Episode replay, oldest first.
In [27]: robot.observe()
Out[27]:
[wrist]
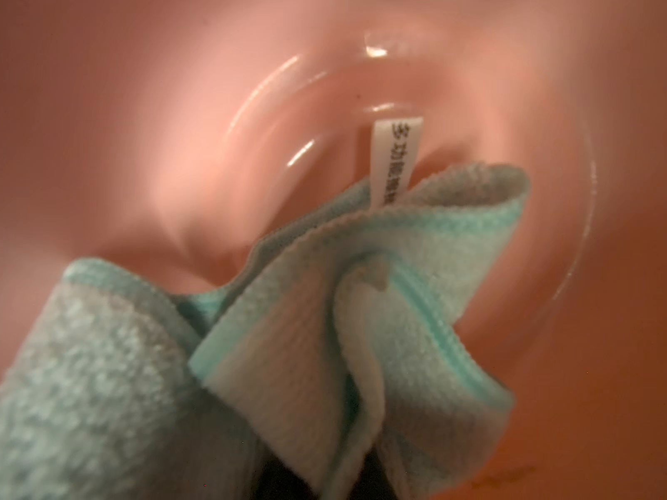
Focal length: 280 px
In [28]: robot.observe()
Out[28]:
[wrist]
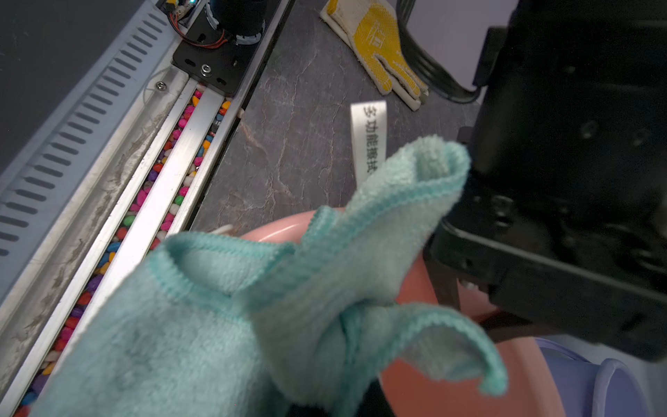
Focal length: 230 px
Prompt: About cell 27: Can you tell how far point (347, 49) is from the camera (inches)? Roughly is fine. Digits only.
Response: 3

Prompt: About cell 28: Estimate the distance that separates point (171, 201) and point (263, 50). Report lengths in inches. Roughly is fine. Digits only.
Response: 9

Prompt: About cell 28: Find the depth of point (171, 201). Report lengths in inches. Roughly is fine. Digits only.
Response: 10

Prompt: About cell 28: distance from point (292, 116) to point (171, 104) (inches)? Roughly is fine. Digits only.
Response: 6

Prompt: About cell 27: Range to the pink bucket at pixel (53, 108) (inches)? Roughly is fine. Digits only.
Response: 2

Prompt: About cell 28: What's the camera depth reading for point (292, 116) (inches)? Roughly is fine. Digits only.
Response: 13

